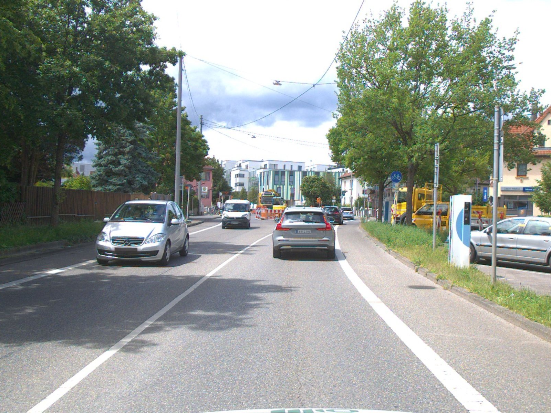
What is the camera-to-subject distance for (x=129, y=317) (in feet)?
25.5

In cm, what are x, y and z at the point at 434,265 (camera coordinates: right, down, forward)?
(369, 132, 1288)

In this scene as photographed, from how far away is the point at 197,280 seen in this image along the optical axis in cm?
1130

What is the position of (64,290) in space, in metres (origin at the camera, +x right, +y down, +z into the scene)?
(-3.72, 1.42, 9.89)

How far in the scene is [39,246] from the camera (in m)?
16.1

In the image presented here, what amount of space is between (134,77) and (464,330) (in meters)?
17.6

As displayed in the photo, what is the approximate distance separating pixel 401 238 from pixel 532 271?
4466 mm

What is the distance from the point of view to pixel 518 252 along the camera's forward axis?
50.4 feet

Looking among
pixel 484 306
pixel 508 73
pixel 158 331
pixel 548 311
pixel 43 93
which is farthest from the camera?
pixel 508 73

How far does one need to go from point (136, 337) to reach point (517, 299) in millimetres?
5587

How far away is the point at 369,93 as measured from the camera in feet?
82.4

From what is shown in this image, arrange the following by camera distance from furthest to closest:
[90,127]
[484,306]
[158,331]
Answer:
[90,127] → [484,306] → [158,331]

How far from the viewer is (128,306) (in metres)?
8.56

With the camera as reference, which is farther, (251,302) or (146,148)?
(146,148)

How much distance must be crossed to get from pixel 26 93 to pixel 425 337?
19.5 meters

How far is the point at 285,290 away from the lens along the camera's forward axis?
10.2 m

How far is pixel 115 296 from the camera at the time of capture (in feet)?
31.1

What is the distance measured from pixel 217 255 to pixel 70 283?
6.83 meters

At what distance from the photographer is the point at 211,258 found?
629 inches

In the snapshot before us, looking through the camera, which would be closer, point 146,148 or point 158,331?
point 158,331

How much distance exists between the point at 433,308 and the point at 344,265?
20.0 ft

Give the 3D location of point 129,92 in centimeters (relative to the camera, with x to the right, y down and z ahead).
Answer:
(-497, -371, 1901)

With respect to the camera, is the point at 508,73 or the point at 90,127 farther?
the point at 508,73
